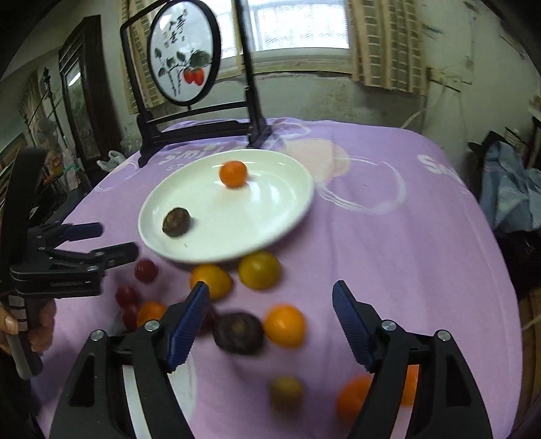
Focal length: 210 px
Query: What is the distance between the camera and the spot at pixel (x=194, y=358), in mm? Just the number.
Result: 159
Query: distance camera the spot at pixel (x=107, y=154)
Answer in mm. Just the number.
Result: 1157
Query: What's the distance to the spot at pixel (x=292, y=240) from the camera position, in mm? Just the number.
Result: 247
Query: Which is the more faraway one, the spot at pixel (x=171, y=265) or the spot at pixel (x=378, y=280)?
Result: spot at pixel (x=171, y=265)
